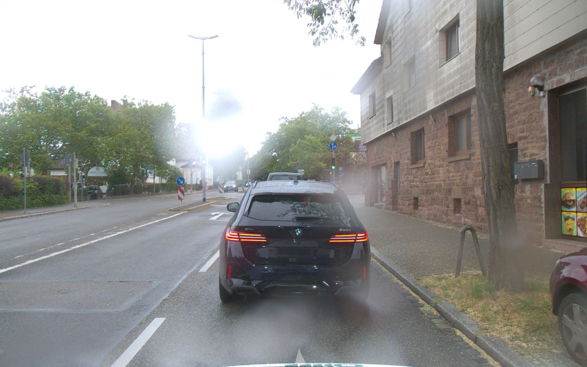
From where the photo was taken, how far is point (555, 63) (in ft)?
31.5

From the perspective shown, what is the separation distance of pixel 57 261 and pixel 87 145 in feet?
164

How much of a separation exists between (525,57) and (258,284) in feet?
25.9

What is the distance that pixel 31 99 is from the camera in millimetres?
52003

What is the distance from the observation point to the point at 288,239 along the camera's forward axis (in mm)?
5433

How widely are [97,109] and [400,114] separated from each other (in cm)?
4552

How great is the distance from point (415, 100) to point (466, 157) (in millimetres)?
4483

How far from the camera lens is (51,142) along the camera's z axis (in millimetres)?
56832

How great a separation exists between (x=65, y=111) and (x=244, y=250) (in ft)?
179

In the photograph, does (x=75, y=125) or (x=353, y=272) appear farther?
(x=75, y=125)

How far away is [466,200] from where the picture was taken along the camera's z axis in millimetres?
13625

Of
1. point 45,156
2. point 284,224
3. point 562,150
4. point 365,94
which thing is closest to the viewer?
point 284,224

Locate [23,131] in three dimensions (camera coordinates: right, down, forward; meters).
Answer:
(-28.24, -4.77, 50.64)

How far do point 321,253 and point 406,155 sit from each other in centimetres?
1510

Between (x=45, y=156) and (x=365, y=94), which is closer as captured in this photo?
(x=365, y=94)

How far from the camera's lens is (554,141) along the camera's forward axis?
32.2ft

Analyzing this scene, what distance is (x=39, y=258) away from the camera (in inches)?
372

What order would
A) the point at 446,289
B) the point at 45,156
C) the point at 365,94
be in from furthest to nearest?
the point at 45,156, the point at 365,94, the point at 446,289

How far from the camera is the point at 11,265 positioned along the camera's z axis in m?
8.72

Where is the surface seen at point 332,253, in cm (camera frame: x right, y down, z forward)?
(38, 78, 552)

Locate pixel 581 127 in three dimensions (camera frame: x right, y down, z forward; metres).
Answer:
(5.36, -0.97, 9.35)

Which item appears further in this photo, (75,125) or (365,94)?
(75,125)

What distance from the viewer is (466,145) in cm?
1444
